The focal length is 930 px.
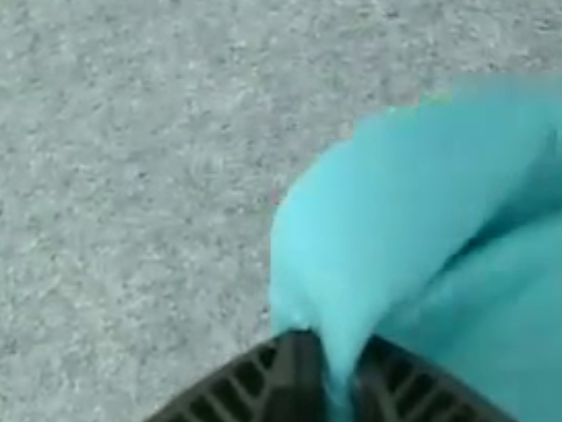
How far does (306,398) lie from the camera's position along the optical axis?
0.123 m

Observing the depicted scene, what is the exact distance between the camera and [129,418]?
0.384m

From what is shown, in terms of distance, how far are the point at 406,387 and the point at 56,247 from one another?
12.80 inches

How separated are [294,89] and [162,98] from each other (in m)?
0.063

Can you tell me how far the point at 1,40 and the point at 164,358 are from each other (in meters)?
0.191

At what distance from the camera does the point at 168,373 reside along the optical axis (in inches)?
15.20

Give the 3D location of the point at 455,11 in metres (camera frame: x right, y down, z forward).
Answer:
(0.077, -0.088, 0.407)

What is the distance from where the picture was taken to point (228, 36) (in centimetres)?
43.8

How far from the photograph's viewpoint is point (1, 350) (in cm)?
41.4

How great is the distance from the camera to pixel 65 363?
1.320 ft

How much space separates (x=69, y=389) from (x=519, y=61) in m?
0.233

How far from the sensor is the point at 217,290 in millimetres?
393

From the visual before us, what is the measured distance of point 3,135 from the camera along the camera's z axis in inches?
17.94

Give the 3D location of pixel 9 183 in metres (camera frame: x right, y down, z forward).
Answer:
(-0.123, -0.013, 0.444)

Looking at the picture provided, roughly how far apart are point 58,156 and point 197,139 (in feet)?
0.219

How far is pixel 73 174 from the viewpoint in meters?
0.435

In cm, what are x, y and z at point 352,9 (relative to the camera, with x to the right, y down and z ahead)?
(3.2, -9.2, 42.3)

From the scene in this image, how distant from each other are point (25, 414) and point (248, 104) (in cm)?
16.1
